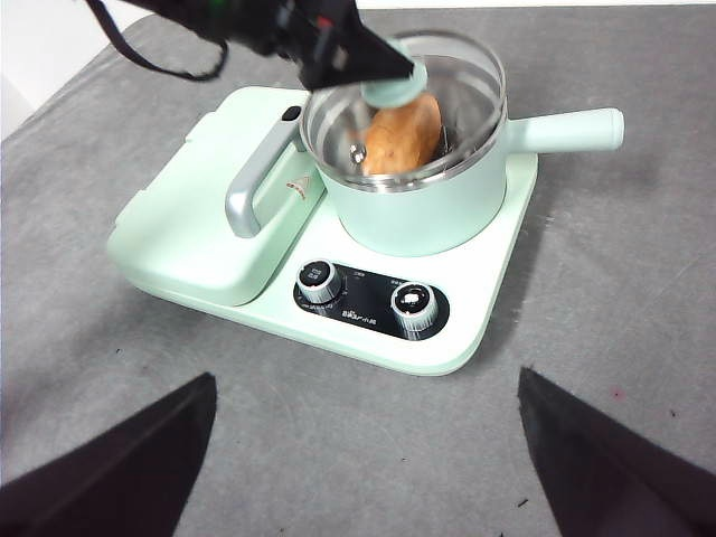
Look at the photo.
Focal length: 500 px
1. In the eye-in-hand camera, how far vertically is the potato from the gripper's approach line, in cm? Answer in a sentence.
Measured in the wrist cam image, the potato's vertical distance from the end effector's aim line is 2.6 cm up.
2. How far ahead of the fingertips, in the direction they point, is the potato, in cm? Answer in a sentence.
To be level with the potato, the gripper must still advance 29.6 cm.
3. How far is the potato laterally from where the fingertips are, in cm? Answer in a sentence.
The left-right offset of the potato with respect to the end effector is 2.6 cm to the right.
